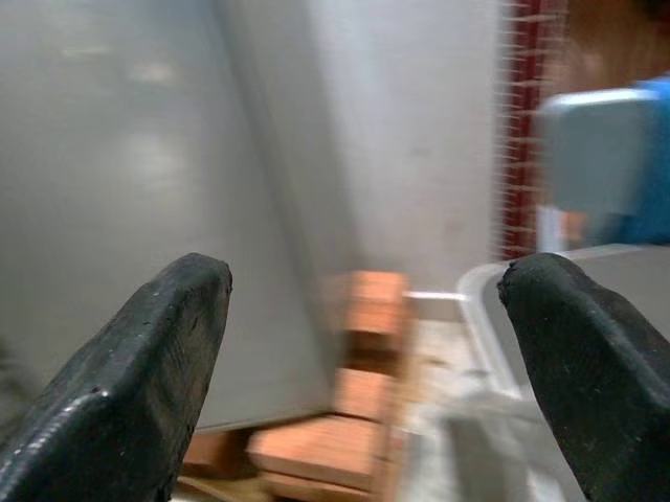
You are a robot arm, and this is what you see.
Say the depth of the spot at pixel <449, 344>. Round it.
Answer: 108 cm.
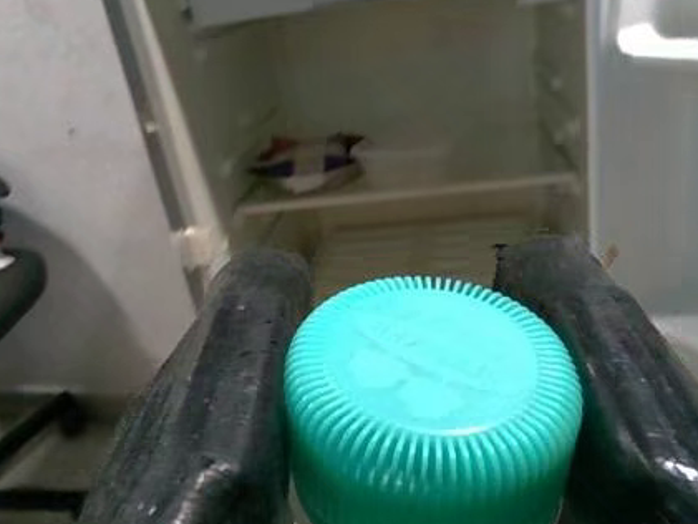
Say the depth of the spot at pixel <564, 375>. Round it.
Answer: 7 cm.
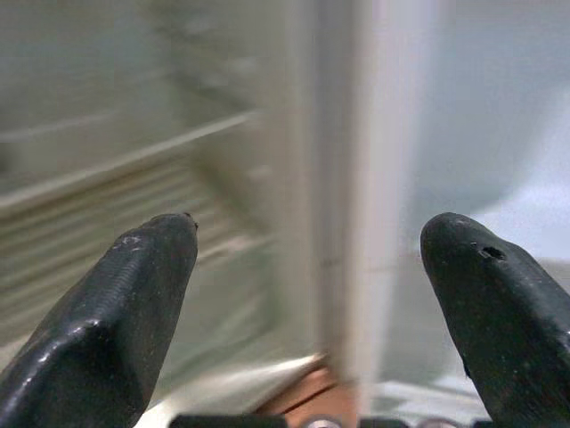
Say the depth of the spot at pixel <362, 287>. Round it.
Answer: 29 cm.
